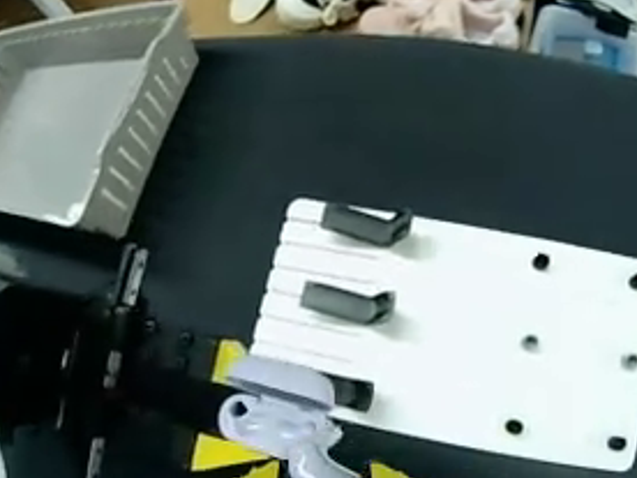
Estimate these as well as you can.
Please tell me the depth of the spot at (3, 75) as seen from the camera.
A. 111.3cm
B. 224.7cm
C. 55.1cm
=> C
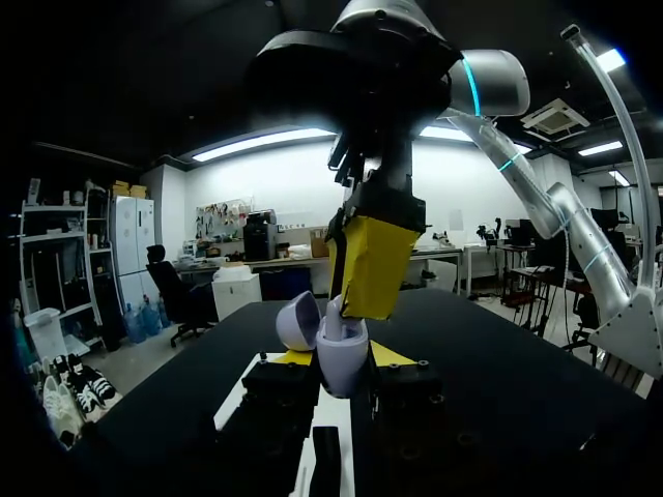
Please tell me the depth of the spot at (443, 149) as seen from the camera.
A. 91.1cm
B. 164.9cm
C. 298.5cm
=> C
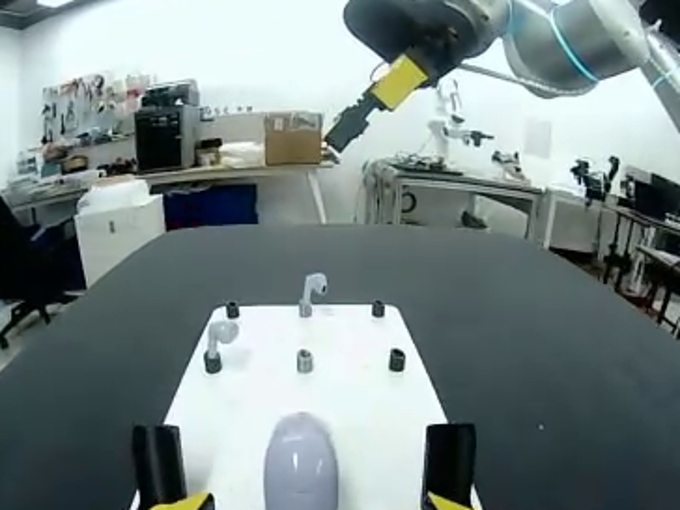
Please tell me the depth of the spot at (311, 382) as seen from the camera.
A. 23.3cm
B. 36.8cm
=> A
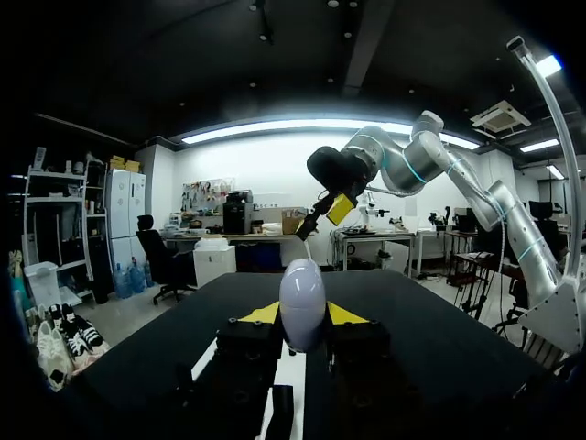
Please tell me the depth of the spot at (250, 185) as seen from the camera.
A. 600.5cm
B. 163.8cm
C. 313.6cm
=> C
